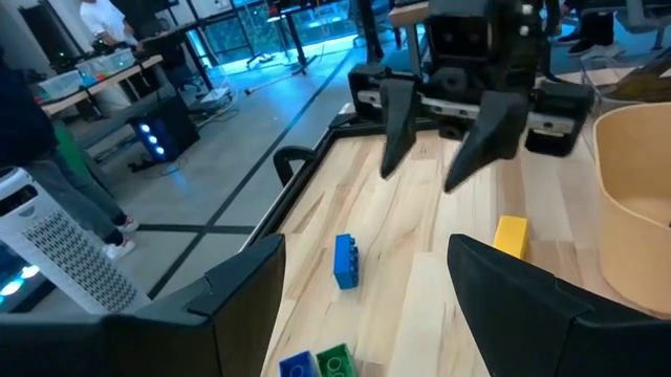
Were this image turned on its side clockwise, would the yellow block seen at (511, 239) be shown below or above the blue block seen at (346, 252)?
(A) below (B) above

(A) below

If crop_x is updated from the green block seen at (333, 359)'s center x to the yellow block seen at (511, 239)'s center x, does the crop move toward the right or left?
(A) left (B) right

(B) right

